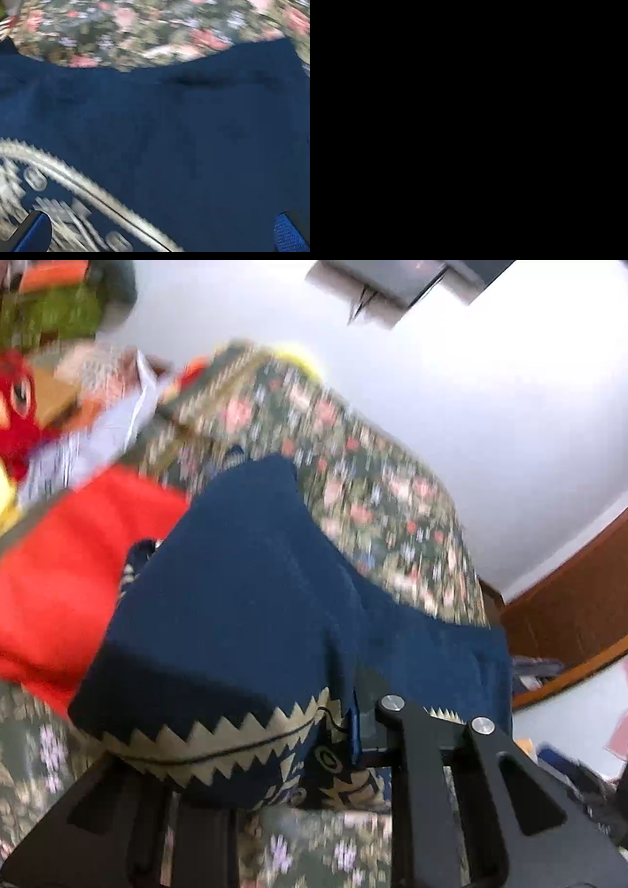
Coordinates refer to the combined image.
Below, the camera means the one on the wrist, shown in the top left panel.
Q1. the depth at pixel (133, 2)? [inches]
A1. 18.7 inches

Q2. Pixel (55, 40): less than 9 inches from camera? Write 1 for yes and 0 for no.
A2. 0

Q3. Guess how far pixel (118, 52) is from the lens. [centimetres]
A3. 45.9 centimetres

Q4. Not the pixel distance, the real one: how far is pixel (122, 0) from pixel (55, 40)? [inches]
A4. 6.0 inches

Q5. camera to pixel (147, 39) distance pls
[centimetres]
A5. 42.2 centimetres

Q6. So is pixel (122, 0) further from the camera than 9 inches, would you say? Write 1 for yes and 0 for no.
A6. 1

